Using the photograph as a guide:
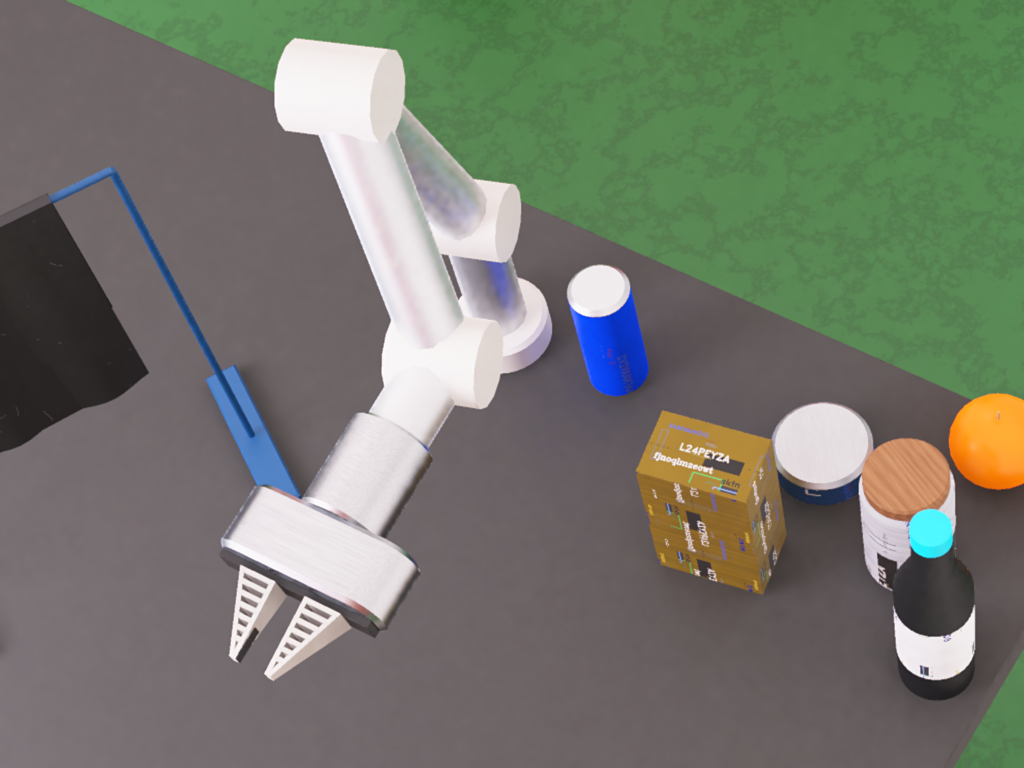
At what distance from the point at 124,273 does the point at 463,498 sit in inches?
17.08

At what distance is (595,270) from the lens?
1893 millimetres

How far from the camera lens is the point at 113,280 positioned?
215.0 centimetres

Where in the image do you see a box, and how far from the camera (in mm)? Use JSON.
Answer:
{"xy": [713, 501], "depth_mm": 1745}

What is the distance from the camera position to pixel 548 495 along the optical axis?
1.941 meters

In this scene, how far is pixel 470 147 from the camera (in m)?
2.940

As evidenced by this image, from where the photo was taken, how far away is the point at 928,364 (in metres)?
2.646

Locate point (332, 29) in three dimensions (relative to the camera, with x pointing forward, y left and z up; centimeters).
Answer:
(309.3, 24.6, 48.6)

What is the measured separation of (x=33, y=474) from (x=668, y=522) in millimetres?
608

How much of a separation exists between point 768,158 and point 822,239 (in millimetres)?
145

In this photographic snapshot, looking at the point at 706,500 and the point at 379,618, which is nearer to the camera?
the point at 379,618

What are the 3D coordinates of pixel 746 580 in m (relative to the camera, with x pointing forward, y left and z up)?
(1.843, -0.191, -0.160)

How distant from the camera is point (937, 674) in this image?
173.9 cm

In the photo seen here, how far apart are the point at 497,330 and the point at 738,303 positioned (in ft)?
1.326

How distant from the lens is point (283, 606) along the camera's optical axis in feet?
6.326

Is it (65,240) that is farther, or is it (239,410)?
(239,410)

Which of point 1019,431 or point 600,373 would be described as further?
point 600,373

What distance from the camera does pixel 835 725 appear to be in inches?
70.22

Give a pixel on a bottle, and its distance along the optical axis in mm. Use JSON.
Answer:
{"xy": [934, 612], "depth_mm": 1658}
